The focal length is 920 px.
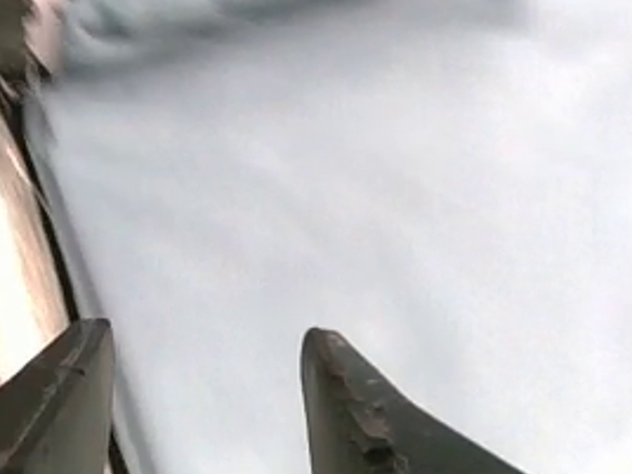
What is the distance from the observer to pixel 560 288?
0.319 metres

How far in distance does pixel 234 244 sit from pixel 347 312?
0.042 metres

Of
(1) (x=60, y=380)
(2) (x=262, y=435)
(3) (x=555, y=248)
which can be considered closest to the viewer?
(1) (x=60, y=380)

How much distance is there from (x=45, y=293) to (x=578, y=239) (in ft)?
0.582

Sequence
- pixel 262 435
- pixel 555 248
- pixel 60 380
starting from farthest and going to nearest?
1. pixel 555 248
2. pixel 262 435
3. pixel 60 380

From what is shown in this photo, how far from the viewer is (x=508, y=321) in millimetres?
307

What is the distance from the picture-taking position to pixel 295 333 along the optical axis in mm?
259

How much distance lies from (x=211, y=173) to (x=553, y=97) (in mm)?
120

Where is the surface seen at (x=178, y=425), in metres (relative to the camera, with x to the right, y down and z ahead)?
(-0.038, 0.051, 0.249)

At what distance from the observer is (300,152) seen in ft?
0.800

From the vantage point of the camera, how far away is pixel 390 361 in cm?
27.9

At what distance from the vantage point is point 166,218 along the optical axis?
239mm

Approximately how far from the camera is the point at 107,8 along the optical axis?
242mm

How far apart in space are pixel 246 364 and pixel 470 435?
0.094m

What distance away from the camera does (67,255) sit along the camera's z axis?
0.236 m

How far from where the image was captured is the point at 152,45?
248 millimetres

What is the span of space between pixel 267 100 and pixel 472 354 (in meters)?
0.112

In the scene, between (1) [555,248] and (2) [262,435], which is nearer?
(2) [262,435]

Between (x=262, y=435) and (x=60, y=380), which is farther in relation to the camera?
(x=262, y=435)

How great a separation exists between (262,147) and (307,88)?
0.067 ft

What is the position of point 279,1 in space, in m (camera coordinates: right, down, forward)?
(-0.011, -0.069, 0.268)

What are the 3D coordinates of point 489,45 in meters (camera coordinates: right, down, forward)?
(0.050, -0.057, 0.277)
